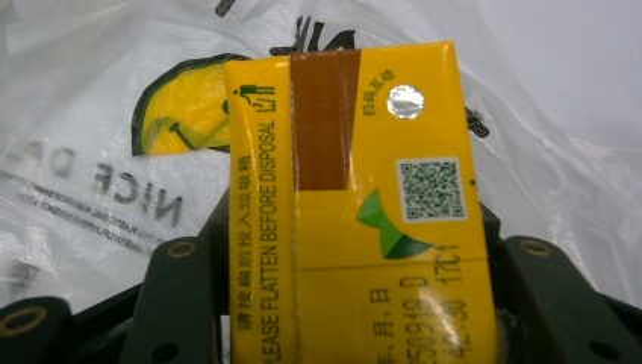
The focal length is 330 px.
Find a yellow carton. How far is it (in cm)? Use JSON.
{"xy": [359, 284], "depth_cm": 6.6}
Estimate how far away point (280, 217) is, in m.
0.069
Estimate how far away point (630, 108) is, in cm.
16.1
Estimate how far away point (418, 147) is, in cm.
7.1
